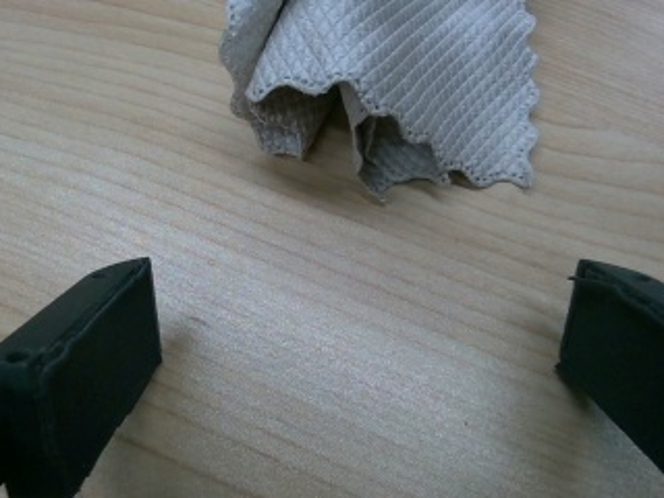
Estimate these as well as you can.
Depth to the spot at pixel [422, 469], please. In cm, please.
The camera is 8.7 cm from the spot at pixel [422, 469].
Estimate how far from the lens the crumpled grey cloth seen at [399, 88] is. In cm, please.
Maybe 10.0 cm.
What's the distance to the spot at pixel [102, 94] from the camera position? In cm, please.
Maybe 13.2 cm.
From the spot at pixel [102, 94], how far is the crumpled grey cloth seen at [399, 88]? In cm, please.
Somewhere around 9.0 cm.
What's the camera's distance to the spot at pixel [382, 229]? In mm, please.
It's about 112 mm away.
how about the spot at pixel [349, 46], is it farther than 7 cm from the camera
Yes.
